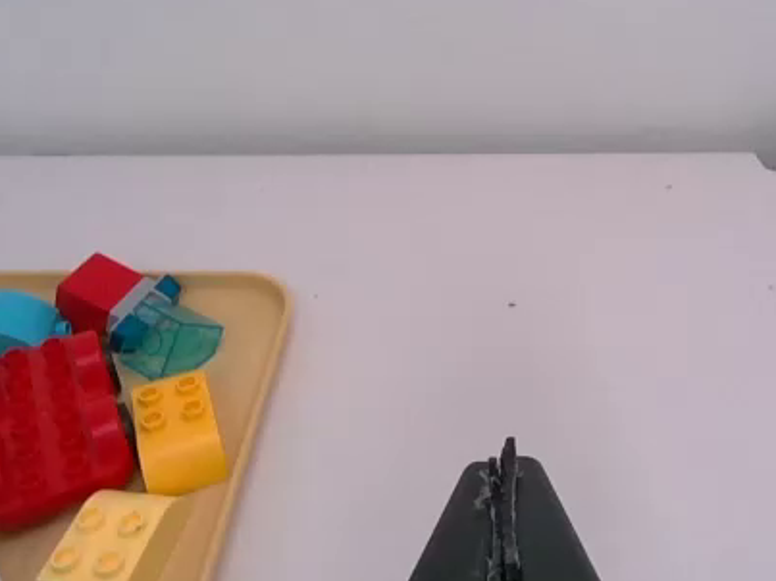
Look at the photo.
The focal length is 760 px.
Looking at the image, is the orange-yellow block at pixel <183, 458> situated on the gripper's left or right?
left
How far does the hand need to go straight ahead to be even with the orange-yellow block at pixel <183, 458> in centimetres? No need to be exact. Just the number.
17
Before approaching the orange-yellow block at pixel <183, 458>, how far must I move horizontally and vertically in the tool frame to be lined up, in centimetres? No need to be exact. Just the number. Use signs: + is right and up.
[-13, -15]
